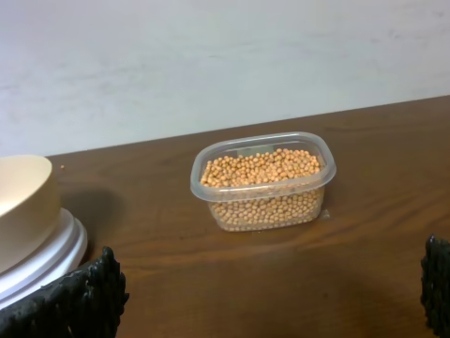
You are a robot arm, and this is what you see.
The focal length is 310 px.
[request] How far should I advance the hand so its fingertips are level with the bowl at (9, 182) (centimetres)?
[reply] 24.8
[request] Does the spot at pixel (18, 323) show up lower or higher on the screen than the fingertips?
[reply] lower
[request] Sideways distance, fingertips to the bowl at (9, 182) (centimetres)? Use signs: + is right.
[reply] -30.8
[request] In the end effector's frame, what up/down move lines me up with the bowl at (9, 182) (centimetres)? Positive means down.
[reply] 9.6
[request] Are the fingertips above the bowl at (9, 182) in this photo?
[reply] no
